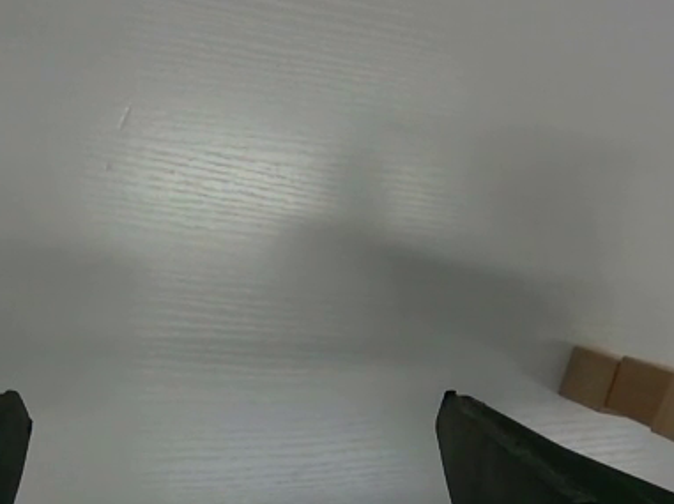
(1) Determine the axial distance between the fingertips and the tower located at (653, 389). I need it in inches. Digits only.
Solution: 4
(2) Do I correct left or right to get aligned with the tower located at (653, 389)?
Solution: right
